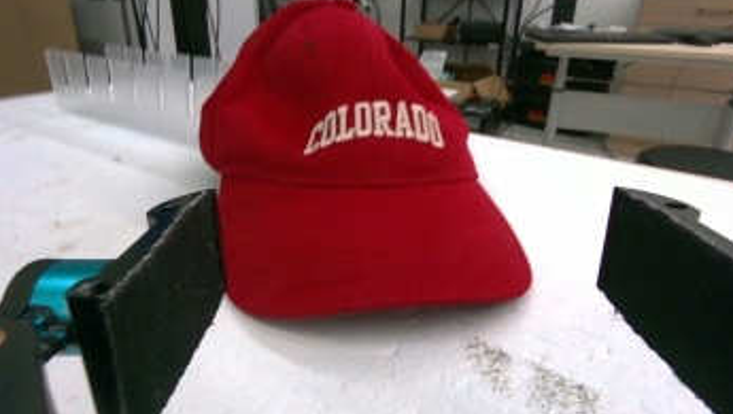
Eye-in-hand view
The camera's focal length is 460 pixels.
Tell me how far into the scene pixel (x=479, y=69) sits, measured from the camera.
(1) 2.760 meters (2) 4.300 meters
1

What's the depth to the cap at (x=360, y=173)?
(1) 0.098 meters (2) 0.361 meters (3) 0.234 meters (4) 0.151 meters
3

Between pixel (x=608, y=204) and pixel (x=479, y=126), which is at greater depth?
(1) pixel (x=479, y=126) (2) pixel (x=608, y=204)
1

Figure out the depth difference between pixel (x=674, y=56) and the closer pixel (x=600, y=347)
(1) 0.322 meters (2) 1.049 meters (3) 1.893 meters (4) 0.581 meters
2

Pixel (x=275, y=313) — depth?
(1) 0.315 meters (2) 0.123 meters (3) 0.197 meters (4) 0.506 meters
3

